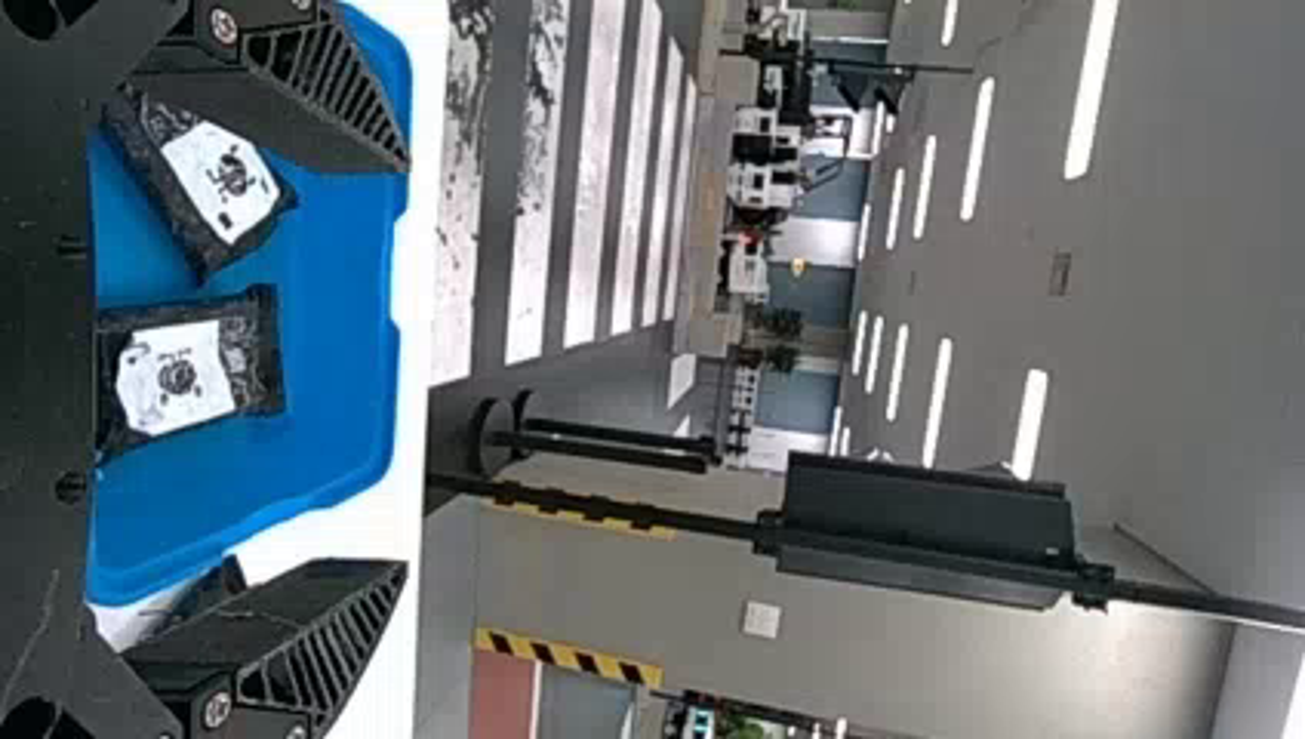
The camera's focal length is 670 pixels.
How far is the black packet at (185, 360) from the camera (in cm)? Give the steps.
Real size ≈ 6.8 cm
Opposite edges: (176, 306), (197, 427)
Size in the image = √((197 - 176)² + (427 - 306)²) = 123 px
Distance from the camera = focal length · real size / size in the image = 670 · 6.8 / 123 = 37.0 cm
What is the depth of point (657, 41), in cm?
448.3
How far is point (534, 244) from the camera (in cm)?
290.3
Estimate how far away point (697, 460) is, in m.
2.557
